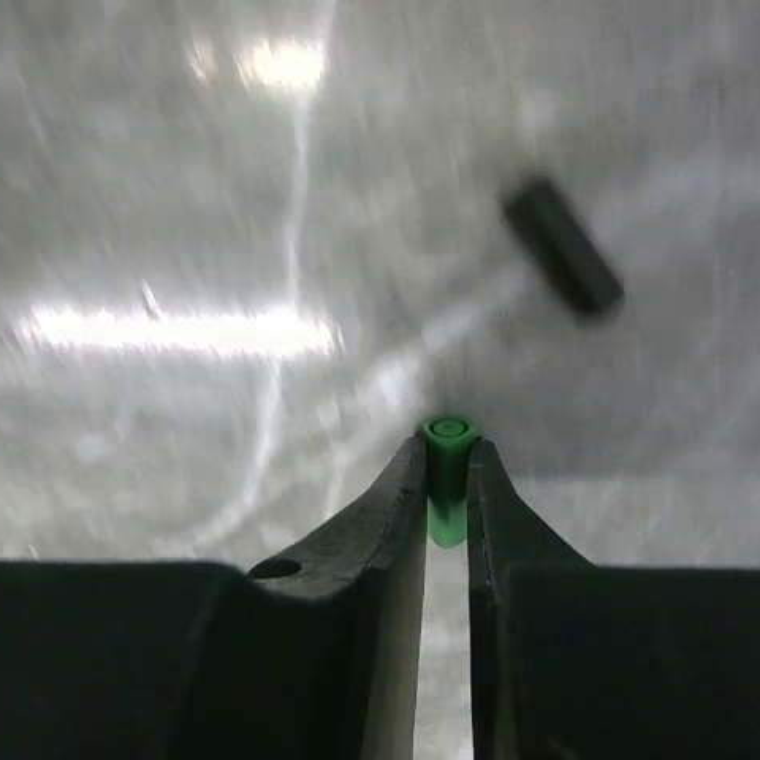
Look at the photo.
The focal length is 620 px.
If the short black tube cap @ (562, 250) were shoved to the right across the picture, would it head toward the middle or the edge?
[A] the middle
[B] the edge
[B]
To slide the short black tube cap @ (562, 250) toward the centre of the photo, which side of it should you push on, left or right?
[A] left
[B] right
[B]
